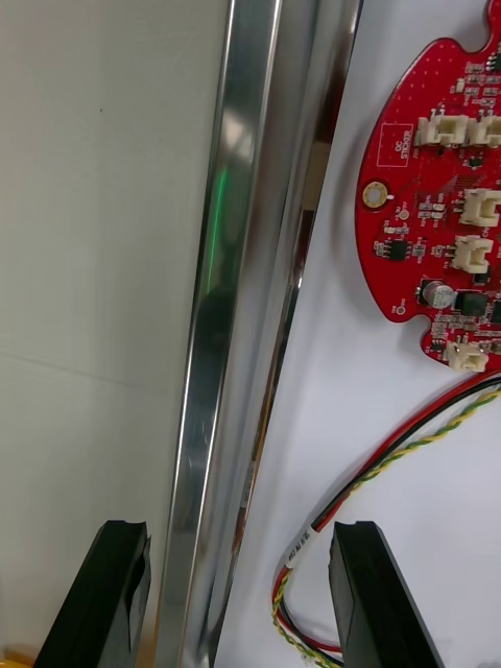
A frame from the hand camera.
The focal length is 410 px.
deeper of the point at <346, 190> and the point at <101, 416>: the point at <101, 416>
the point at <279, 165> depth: 9.8 cm
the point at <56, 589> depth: 21.1 cm
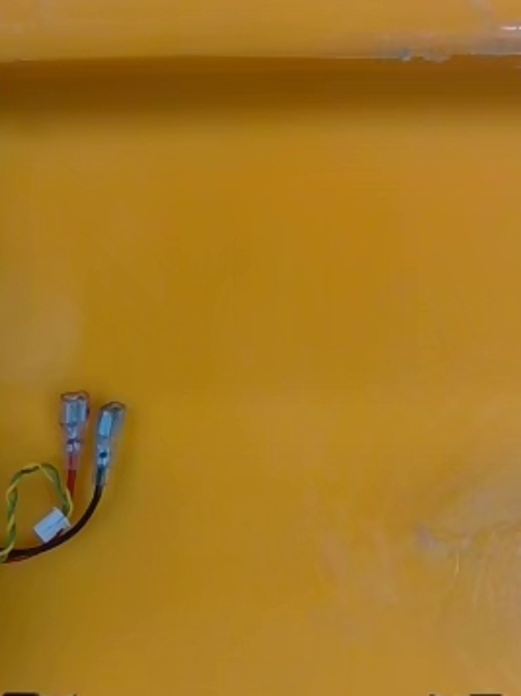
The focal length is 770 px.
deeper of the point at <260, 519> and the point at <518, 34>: the point at <260, 519>
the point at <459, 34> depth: 10.8 cm
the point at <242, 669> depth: 23.5 cm
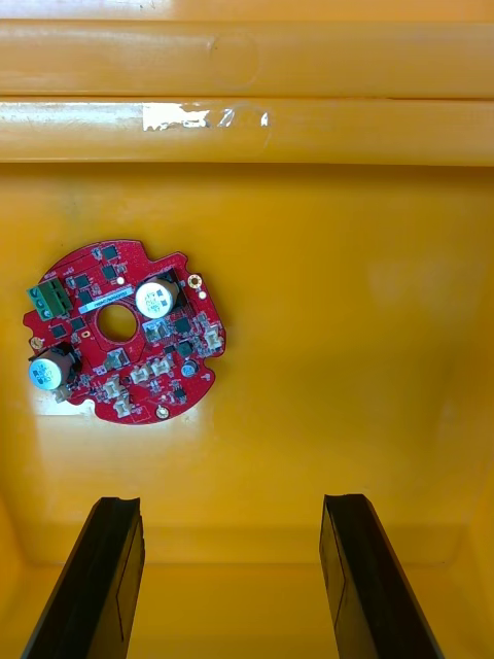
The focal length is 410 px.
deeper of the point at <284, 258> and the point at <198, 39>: the point at <284, 258>
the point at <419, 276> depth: 18.5 cm
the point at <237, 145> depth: 10.1 cm
